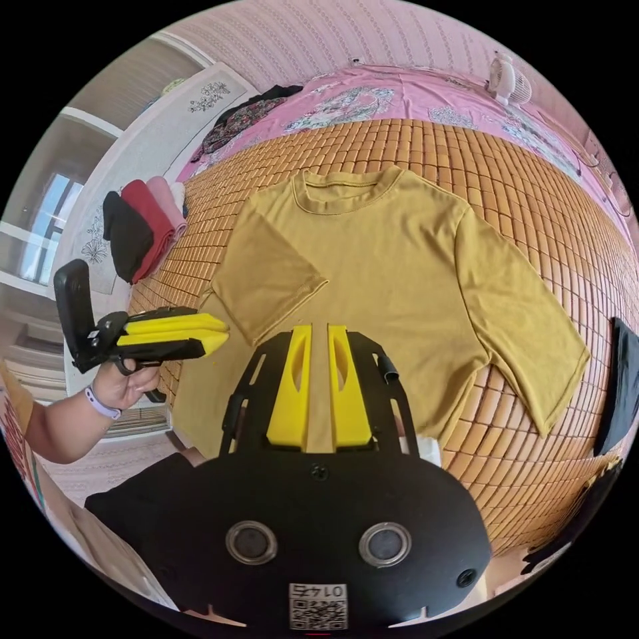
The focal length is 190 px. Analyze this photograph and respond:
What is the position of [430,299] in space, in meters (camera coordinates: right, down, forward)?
(0.111, -0.027, 0.169)

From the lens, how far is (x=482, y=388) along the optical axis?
13.3cm

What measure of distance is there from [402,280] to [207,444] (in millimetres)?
393

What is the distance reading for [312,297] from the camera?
8.69 inches

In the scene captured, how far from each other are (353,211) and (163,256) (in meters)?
0.544

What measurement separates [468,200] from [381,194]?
118 mm

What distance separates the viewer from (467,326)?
5.90 inches

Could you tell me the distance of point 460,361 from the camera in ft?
0.484

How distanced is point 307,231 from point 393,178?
0.465 ft

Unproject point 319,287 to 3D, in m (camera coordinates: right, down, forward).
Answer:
(-0.001, -0.046, 0.220)

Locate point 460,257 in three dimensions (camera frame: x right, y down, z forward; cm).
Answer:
(15.2, -7.4, 16.0)

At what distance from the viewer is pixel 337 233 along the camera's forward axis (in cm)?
22.2

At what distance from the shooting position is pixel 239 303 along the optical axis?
0.262 metres

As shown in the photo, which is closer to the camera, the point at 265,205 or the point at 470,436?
the point at 470,436

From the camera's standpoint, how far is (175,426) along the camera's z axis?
31.0 centimetres

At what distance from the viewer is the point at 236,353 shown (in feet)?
0.814

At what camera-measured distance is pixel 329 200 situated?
236mm

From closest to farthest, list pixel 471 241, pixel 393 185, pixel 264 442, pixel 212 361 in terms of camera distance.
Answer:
pixel 264 442 < pixel 471 241 < pixel 393 185 < pixel 212 361

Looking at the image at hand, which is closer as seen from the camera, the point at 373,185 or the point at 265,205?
the point at 373,185

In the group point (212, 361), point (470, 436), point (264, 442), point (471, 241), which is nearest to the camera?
point (264, 442)

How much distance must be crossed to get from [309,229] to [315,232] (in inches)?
0.49

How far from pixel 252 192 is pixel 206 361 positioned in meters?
0.336

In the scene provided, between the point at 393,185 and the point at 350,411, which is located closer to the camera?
the point at 350,411
